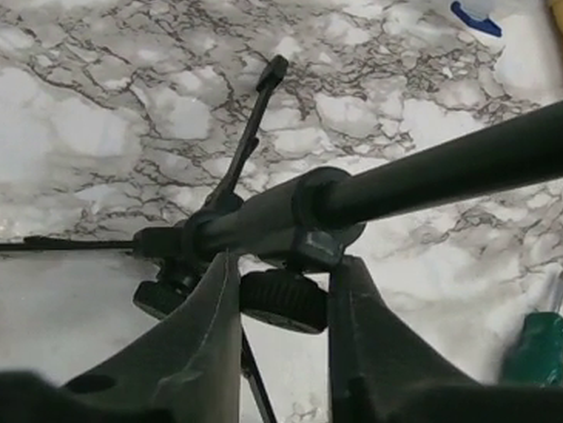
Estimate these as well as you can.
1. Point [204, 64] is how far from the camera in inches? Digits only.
11.7
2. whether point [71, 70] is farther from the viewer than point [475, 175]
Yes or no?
yes
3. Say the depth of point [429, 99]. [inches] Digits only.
14.1
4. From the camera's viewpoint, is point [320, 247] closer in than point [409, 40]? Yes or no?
yes
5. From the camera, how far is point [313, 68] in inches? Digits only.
12.8
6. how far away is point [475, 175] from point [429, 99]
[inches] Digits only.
11.0
